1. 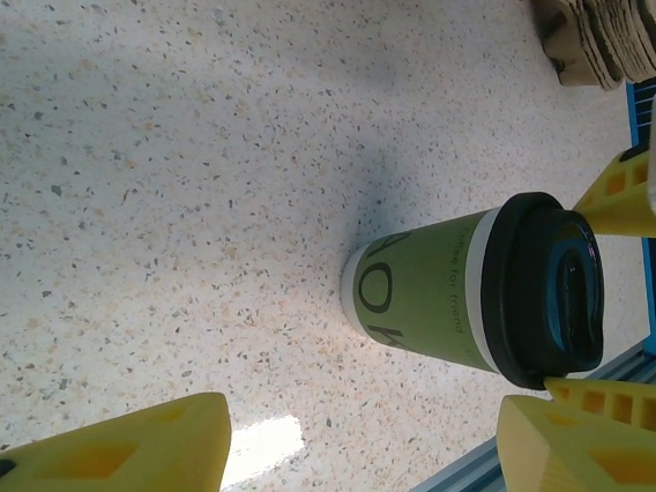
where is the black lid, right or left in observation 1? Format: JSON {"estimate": "right"}
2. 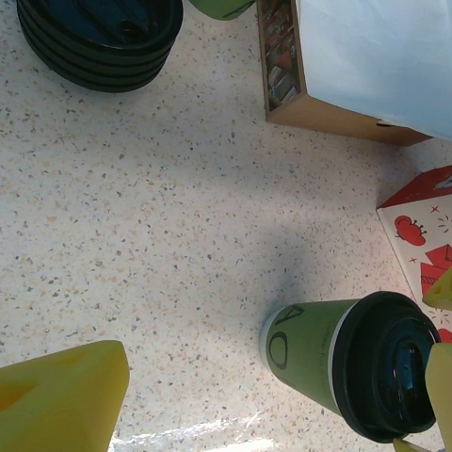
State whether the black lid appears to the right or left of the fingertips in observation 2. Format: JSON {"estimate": "right"}
